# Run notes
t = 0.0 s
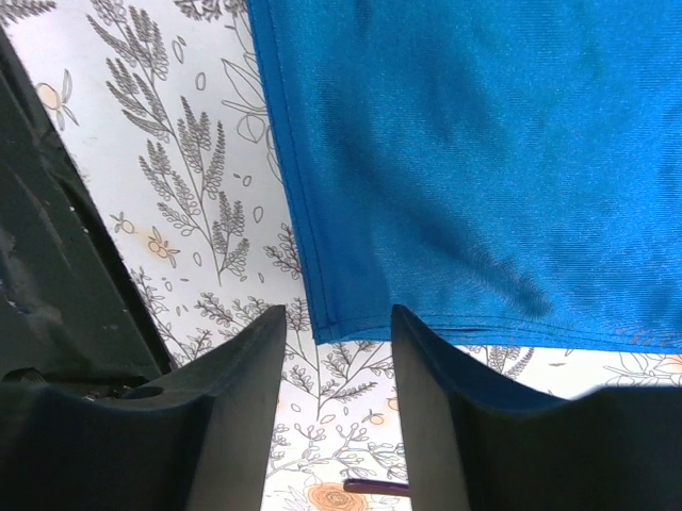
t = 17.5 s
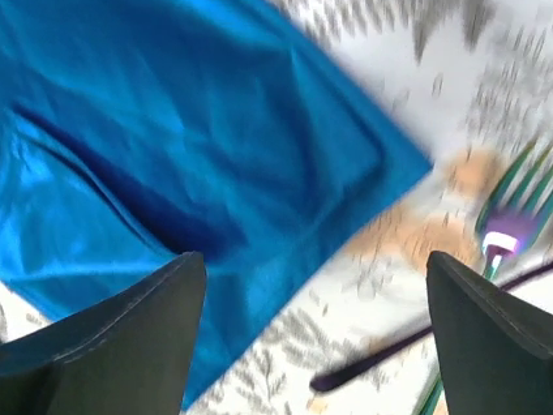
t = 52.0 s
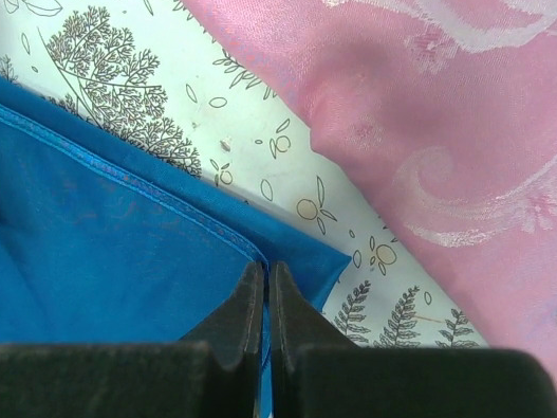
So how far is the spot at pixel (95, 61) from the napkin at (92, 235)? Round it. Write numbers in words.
eight centimetres
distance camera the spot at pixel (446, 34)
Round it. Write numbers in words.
eleven centimetres
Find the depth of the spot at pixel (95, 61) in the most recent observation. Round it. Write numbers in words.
seventeen centimetres
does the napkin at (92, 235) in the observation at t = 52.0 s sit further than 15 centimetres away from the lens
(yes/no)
yes
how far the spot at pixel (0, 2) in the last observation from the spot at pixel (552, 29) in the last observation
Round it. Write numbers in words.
twenty-one centimetres
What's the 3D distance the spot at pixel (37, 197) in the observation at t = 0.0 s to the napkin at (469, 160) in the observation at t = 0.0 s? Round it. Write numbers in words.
seventeen centimetres
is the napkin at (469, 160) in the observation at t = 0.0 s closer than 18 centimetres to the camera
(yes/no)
yes
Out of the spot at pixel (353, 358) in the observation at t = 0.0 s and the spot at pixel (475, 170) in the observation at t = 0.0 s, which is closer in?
the spot at pixel (475, 170) in the observation at t = 0.0 s
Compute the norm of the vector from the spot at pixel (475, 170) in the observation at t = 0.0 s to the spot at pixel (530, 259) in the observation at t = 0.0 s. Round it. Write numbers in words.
four centimetres
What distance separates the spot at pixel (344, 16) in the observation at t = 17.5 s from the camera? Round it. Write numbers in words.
nineteen centimetres
